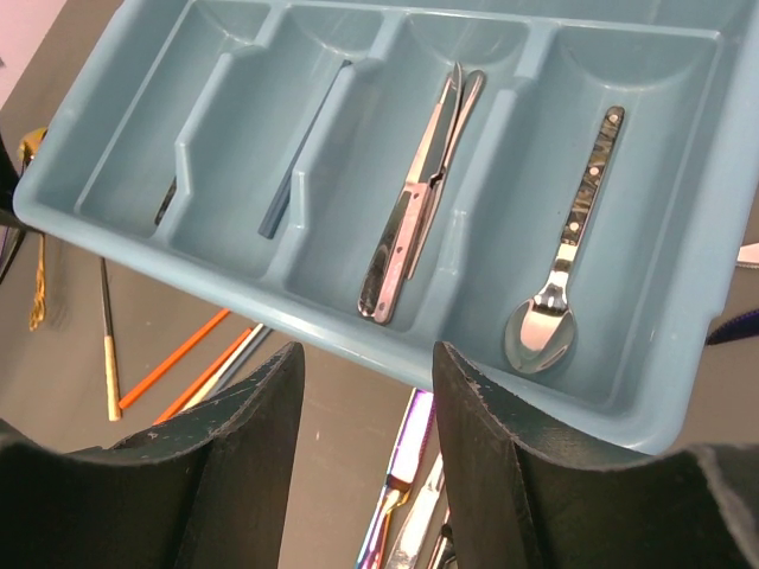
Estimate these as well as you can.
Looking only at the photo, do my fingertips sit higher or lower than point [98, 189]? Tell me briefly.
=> The fingertips are lower in the photo.
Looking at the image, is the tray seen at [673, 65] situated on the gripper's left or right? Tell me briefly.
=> Right.
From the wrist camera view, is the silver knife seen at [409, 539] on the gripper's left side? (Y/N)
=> N
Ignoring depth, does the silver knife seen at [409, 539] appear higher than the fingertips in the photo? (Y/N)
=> N.
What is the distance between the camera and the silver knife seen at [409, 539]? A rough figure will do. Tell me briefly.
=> Approximately 31 cm.
